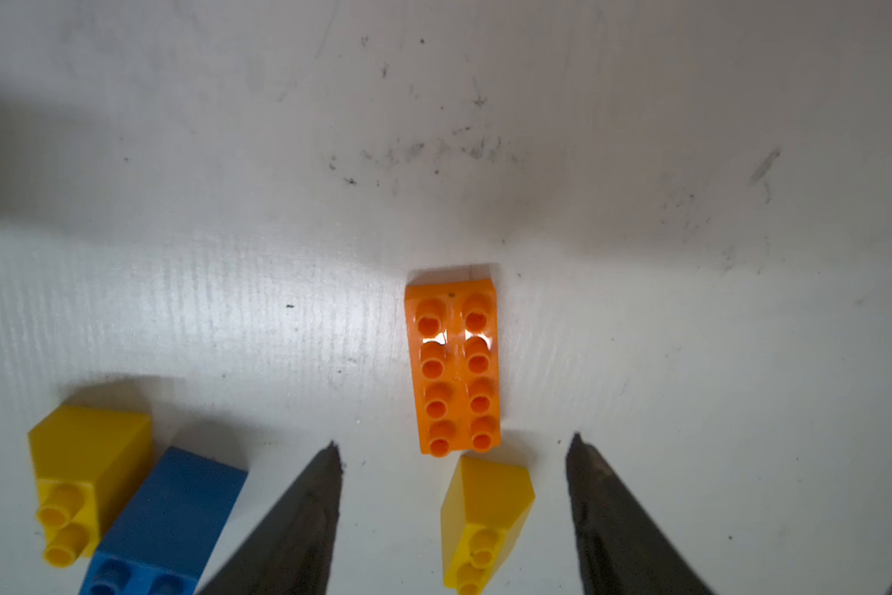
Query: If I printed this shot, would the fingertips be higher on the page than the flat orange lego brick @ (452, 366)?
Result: no
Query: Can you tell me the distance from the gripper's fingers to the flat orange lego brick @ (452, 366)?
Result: 50 millimeters
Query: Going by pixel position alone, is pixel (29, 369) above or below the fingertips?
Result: above
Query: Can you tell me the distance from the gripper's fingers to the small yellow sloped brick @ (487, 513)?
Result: 75 millimeters
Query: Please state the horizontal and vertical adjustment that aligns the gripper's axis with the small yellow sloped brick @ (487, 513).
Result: 15 millimeters right, 66 millimeters down
